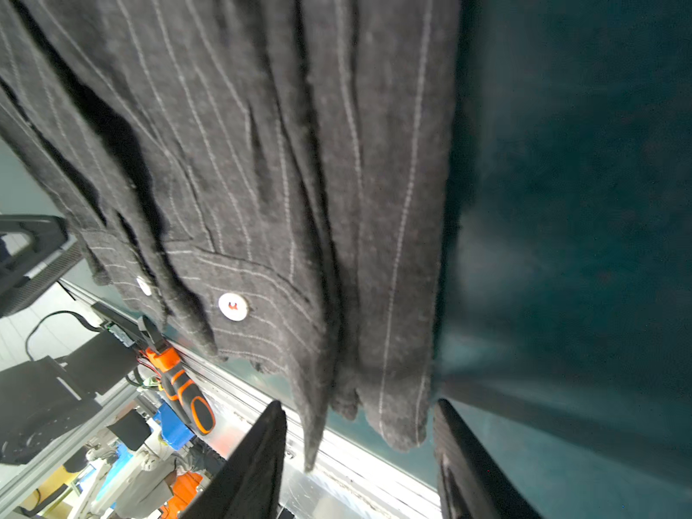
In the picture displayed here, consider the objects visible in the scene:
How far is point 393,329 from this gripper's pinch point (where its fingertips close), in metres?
0.033

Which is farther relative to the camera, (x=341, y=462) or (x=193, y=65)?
(x=341, y=462)

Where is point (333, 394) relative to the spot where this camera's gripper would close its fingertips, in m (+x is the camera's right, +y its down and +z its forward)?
(-0.006, 0.004, 0.028)

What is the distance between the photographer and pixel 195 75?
68mm

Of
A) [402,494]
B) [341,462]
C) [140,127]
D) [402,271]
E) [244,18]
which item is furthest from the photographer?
[341,462]

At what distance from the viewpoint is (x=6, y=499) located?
0.524m

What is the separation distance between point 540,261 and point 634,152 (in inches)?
0.92

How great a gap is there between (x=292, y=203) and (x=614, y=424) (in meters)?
0.097

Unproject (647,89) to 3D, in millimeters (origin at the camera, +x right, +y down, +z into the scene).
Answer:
(42, -22, 39)

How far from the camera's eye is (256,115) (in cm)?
6.7

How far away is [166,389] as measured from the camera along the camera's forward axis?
1.152 feet

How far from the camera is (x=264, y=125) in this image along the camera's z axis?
0.068 m

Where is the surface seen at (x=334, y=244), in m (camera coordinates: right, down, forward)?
(-0.003, -0.004, 0.085)

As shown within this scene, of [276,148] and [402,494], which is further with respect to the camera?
[402,494]

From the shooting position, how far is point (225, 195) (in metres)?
0.092

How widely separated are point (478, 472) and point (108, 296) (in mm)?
434

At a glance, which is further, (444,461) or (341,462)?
(341,462)

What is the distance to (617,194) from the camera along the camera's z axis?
0.048m

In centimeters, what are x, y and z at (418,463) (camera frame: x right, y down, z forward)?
(3.7, 9.6, 14.8)

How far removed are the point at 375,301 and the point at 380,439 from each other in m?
0.107

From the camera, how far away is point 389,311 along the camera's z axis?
8.4 centimetres

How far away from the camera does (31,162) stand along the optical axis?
0.539ft

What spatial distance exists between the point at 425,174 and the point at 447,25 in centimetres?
2.3

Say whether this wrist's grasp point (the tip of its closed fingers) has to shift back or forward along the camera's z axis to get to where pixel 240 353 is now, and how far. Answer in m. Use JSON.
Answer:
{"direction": "forward", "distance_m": 0.069}

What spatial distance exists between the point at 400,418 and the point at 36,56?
161 mm

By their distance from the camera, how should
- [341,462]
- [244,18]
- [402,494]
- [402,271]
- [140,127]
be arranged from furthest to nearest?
[341,462], [402,494], [140,127], [402,271], [244,18]

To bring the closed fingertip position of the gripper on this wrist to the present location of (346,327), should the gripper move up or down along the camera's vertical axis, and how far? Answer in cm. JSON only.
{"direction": "up", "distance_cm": 2.7}
